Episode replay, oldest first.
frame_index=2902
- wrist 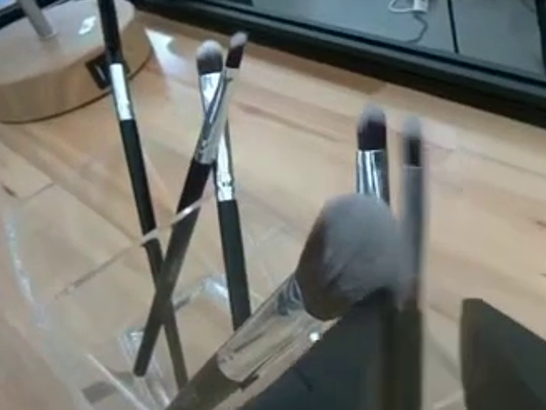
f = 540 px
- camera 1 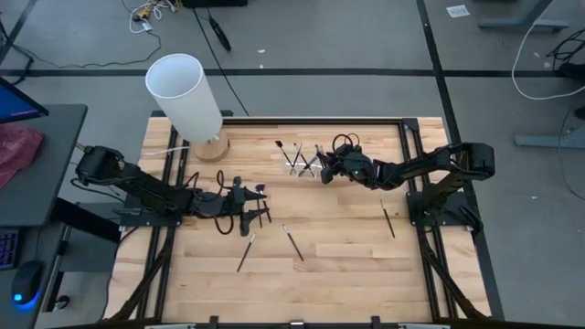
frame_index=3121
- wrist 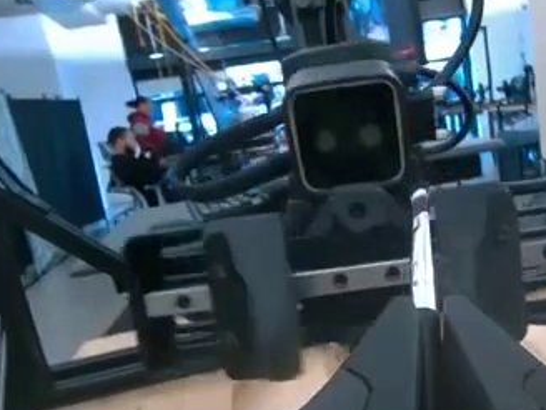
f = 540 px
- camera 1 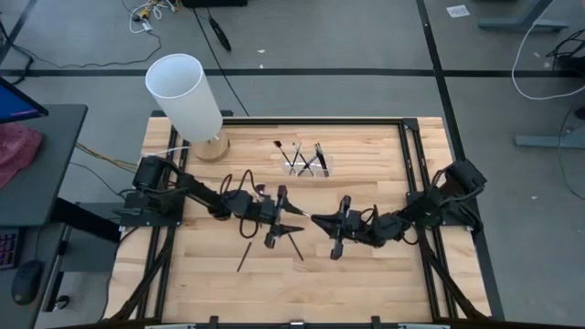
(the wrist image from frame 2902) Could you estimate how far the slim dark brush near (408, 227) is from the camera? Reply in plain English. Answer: It's 10.5 cm away.
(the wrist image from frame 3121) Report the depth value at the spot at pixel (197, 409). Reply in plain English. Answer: It's roughly 51.3 cm from the lens.
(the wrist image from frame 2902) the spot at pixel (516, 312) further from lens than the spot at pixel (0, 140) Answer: Nope.
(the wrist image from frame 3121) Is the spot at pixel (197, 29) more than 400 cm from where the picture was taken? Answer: Yep.
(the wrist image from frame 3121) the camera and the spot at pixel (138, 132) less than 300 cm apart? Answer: Nope.
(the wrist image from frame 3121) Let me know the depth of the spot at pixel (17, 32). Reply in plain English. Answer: About 507.1 cm.
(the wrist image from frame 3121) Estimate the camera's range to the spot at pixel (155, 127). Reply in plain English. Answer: Depth: 497.4 cm.
